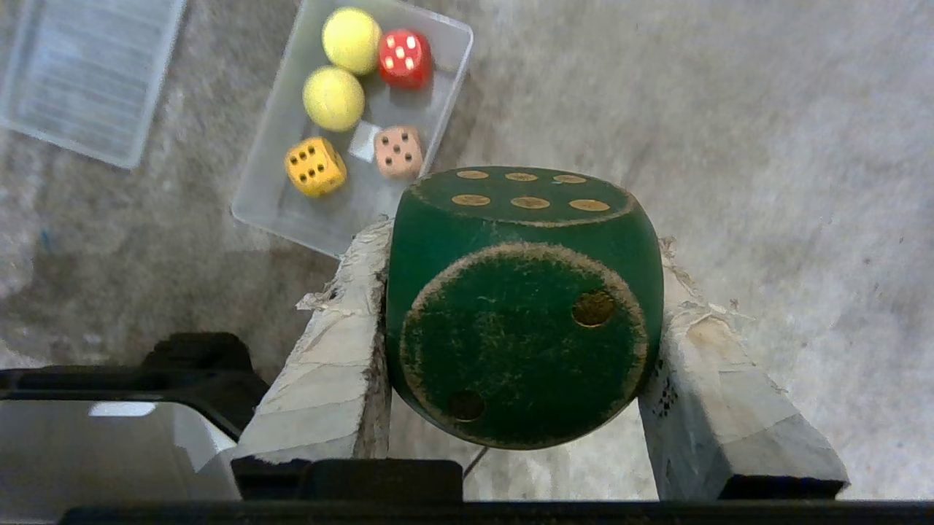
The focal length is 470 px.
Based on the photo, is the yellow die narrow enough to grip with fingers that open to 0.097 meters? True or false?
True.
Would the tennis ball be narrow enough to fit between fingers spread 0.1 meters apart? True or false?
True.
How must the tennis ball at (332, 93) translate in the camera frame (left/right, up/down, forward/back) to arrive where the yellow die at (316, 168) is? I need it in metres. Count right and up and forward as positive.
(-0.020, -0.078, +0.011)
